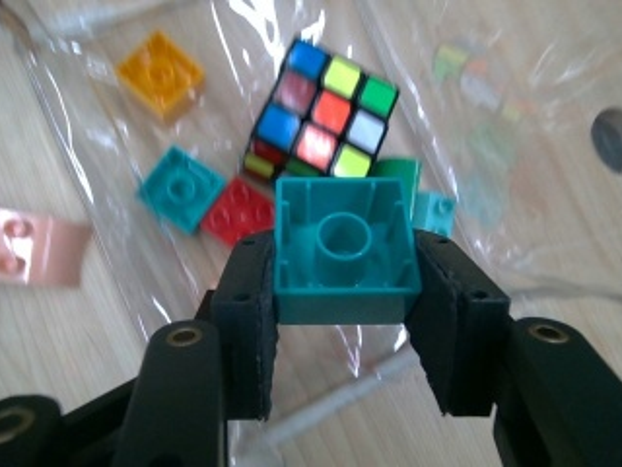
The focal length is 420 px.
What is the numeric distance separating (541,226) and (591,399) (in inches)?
9.90

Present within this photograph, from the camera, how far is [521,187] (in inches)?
10.89

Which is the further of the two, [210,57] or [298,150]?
[210,57]

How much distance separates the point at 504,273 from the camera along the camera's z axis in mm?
265

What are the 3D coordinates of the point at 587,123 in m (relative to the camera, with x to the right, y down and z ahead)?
(0.195, -0.077, 0.298)

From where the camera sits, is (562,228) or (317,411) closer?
(317,411)

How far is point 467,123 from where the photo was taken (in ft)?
0.894

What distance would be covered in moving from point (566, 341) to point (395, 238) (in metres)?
0.041

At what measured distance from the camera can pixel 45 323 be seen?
0.200m

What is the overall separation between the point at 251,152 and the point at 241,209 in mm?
31

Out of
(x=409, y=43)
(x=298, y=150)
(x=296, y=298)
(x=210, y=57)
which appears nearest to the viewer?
(x=296, y=298)

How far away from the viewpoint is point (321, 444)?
22.4 centimetres

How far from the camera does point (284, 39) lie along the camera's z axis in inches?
9.81

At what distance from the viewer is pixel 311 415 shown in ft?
0.735

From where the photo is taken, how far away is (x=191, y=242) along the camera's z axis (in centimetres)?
22.1

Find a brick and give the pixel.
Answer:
(343, 251)

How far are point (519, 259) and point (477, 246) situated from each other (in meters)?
0.032

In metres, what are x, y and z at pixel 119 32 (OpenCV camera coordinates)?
(-0.103, -0.109, 0.226)
